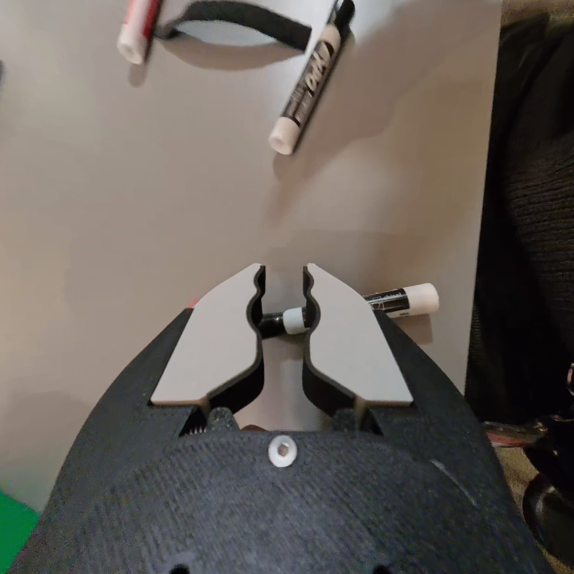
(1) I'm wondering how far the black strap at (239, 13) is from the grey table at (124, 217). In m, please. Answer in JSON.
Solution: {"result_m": 0.186}
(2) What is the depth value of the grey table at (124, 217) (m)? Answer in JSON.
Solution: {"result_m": 0.207}
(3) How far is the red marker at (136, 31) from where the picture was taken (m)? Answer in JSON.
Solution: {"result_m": 0.210}
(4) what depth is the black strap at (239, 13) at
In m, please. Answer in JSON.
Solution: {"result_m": 0.188}
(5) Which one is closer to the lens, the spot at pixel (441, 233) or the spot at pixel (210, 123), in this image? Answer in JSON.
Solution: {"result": "spot at pixel (441, 233)"}
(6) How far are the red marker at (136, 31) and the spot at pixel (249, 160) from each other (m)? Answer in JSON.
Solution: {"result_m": 0.159}
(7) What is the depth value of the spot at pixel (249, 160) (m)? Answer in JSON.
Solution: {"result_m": 0.193}
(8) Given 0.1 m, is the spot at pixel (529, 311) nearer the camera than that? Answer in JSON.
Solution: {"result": false}
